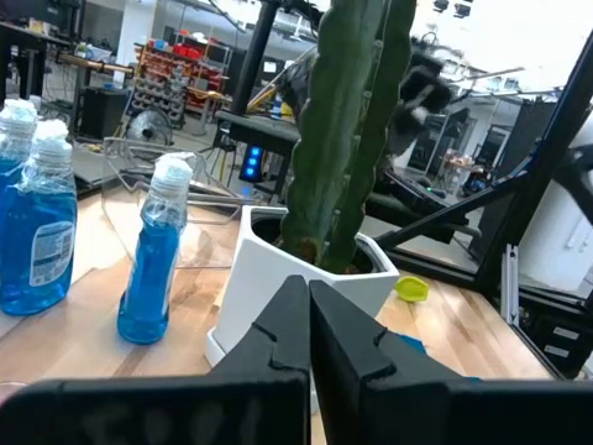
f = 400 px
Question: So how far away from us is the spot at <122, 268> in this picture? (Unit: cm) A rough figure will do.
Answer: 47 cm.

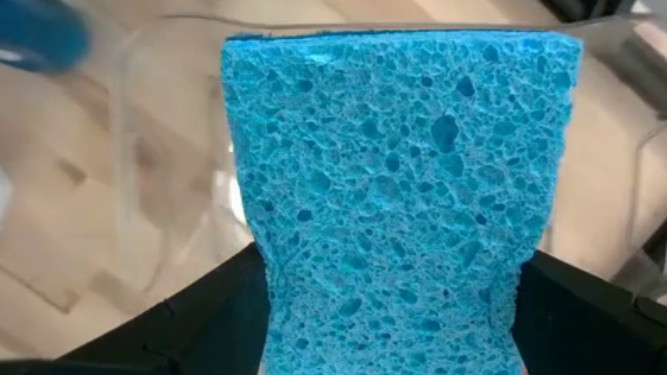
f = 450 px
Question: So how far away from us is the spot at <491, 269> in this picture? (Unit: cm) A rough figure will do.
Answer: 9 cm.

